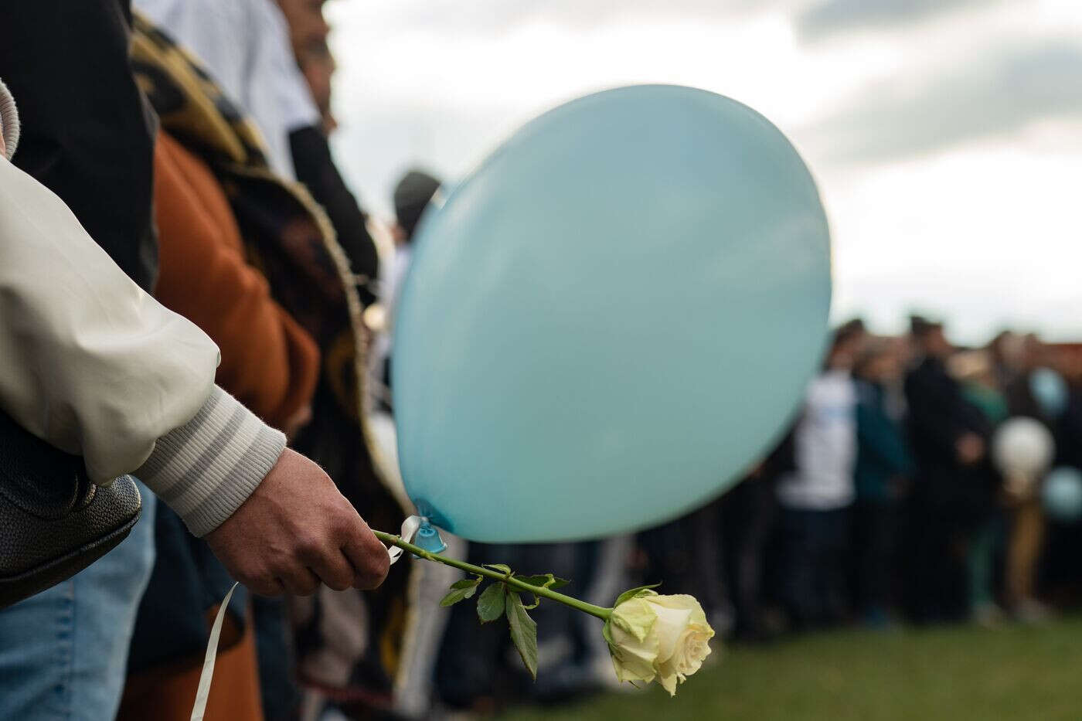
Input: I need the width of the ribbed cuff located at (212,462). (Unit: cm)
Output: 7.0 centimeters.
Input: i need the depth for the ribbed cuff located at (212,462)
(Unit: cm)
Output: 94.7 centimeters.
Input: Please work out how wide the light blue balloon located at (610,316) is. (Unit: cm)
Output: 25.3 centimeters.
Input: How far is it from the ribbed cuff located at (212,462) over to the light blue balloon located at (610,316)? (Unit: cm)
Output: 25.9 centimeters.
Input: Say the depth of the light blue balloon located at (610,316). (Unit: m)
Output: 1.044 meters.
